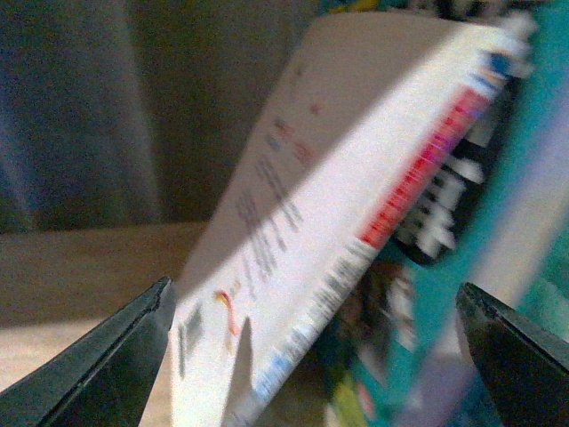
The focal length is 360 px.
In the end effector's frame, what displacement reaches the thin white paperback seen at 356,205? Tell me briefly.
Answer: It's 1cm right, 2cm up and 1cm forward.
